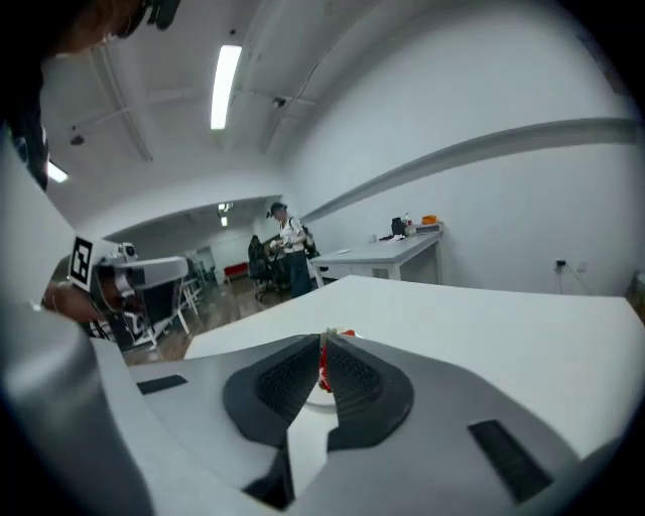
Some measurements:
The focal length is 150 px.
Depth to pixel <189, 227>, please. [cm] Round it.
That's 458 centimeters.
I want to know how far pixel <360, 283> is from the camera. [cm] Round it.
The camera is 52 centimeters from pixel <360, 283>.
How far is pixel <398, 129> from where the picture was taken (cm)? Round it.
Close to 118 centimeters.
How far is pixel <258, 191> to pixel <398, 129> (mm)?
Around 2722 millimeters, point to point.
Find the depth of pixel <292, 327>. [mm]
Its depth is about 347 millimeters.
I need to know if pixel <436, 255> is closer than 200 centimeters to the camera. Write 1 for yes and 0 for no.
1
